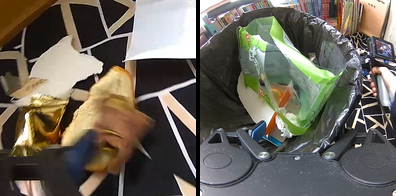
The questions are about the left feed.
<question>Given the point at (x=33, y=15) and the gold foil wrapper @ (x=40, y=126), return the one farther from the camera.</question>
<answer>The point at (x=33, y=15)</answer>
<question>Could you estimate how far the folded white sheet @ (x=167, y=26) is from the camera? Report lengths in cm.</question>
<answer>Approx. 20.4 centimeters</answer>
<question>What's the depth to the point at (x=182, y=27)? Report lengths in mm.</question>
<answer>Approx. 199 millimeters</answer>
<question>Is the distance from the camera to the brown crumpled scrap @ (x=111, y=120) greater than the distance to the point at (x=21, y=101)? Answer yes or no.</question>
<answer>No</answer>
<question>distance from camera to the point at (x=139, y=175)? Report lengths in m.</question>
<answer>Approx. 0.157 meters</answer>
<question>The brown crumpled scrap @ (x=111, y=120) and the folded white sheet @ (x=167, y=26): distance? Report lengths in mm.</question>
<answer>Approx. 108 millimeters</answer>
